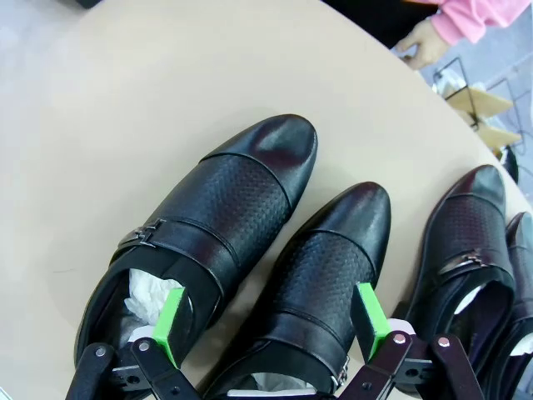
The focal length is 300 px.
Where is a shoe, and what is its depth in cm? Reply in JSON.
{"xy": [211, 229], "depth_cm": 18.3}
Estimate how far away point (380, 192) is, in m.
0.249
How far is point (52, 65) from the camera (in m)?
0.249
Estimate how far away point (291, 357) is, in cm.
16.0
